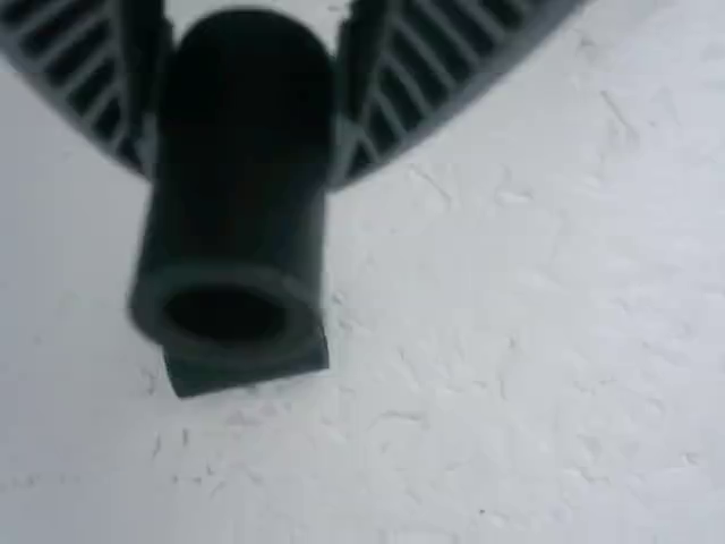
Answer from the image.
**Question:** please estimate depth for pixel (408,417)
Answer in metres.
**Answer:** About 0.227m.

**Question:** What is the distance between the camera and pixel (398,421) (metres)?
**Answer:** Approximately 0.227m.

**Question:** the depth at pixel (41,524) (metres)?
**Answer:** Depth: 0.235m.

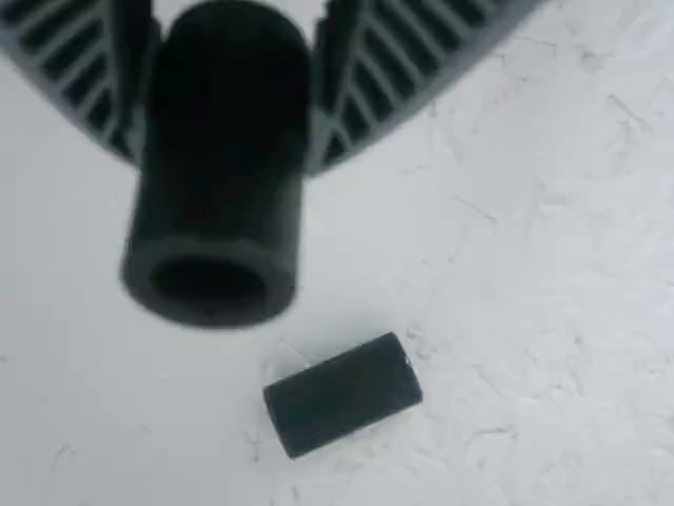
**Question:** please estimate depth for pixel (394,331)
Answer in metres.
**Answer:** About 0.228m.

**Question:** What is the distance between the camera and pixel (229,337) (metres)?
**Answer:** Approximately 0.239m.

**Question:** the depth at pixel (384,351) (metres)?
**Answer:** Depth: 0.223m.

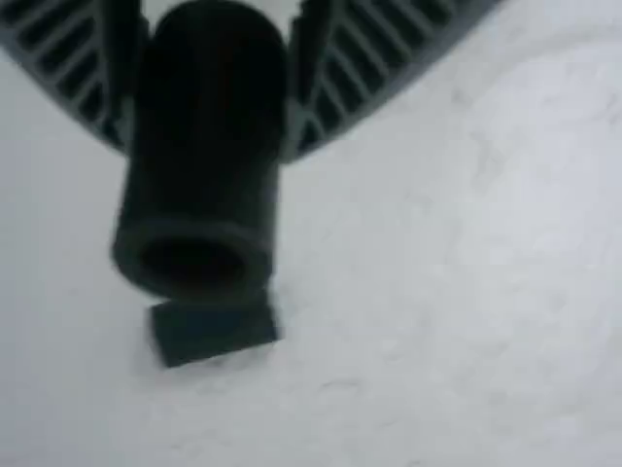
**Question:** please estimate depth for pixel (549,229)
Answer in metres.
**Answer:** About 0.247m.

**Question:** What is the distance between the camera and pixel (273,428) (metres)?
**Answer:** Approximately 0.264m.

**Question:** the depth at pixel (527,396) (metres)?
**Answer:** Depth: 0.249m.

